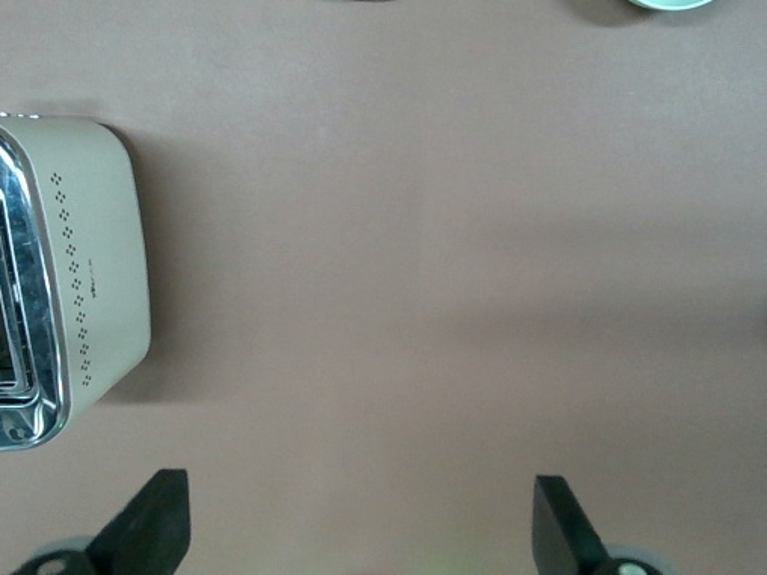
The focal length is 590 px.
<question>Euclidean distance, fingertips → the toaster near (26, 227)?</question>
<answer>362 mm</answer>
